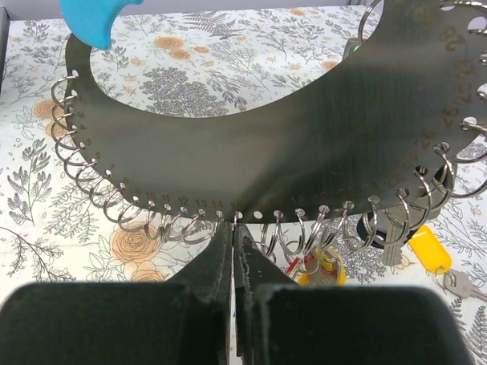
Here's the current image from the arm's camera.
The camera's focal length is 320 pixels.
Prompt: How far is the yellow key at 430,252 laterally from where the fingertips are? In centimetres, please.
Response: 16.9 right

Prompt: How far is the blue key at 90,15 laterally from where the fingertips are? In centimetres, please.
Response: 5.4 left

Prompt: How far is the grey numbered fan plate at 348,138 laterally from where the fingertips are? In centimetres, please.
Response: 4.2 right

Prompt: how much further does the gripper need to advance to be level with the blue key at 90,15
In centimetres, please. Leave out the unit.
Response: 4.4

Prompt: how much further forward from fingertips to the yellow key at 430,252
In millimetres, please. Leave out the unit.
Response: 52

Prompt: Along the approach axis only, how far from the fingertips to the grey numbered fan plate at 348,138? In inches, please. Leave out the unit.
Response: 0.2

